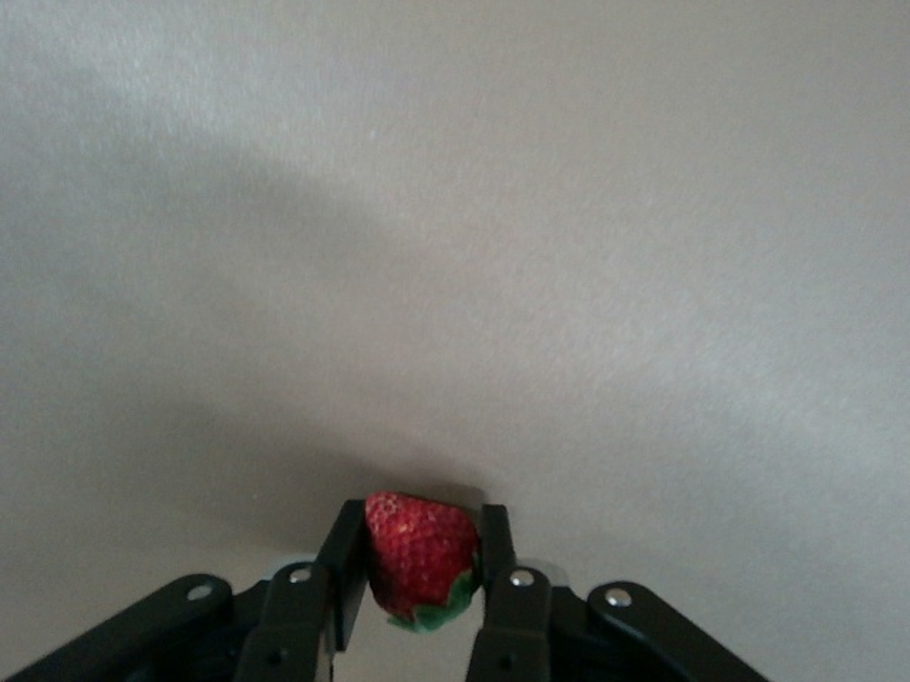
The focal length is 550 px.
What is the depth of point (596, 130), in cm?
14.9
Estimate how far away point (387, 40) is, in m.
0.143
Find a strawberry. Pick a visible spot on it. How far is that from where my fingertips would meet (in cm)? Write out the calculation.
Where the fingertips would meet: at (424, 555), depth ≈ 16.4 cm
Strawberry: at (417, 557), depth ≈ 13.5 cm
Ahead = object depth − fingertip depth = 13.5 − 16.4 = -2.9 cm
Right of the fingertips ≈ 0.0 cm
Down from the fingertips ≈ -1.1 cm
Distance = √(ahead² + right² + down²) = √((-2.9)² + 0.0² + (-1.1)²) = 3.1 cm
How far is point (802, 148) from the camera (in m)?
0.154
